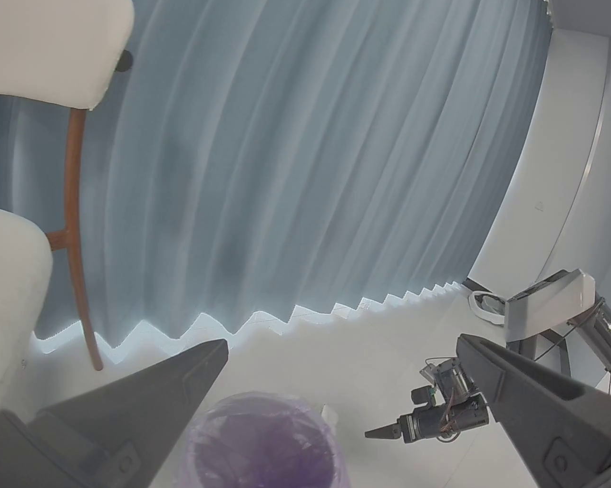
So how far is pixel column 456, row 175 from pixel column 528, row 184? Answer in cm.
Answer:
about 100.2 cm
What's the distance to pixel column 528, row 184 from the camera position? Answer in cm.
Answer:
about 136.6 cm
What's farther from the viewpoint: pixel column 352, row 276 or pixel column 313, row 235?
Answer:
pixel column 352, row 276
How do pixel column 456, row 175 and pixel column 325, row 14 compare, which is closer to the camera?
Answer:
pixel column 325, row 14
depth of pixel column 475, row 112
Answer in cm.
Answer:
about 87.8 cm
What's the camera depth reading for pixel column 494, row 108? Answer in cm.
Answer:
about 93.0 cm
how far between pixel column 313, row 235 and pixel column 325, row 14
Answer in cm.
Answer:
about 61.7 cm
